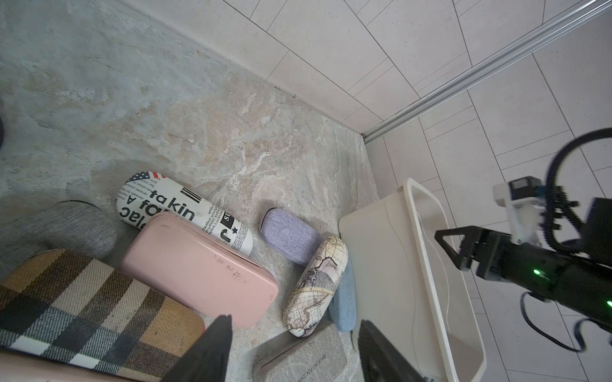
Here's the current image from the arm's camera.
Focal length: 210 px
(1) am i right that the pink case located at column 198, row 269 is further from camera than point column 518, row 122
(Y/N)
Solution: N
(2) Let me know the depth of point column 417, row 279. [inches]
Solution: 13.3 in or so.
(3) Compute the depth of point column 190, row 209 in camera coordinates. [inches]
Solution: About 9.5 in from the camera.
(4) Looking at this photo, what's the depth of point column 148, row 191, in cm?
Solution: I'd say 22.1 cm.
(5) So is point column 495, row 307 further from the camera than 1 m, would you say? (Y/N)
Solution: N
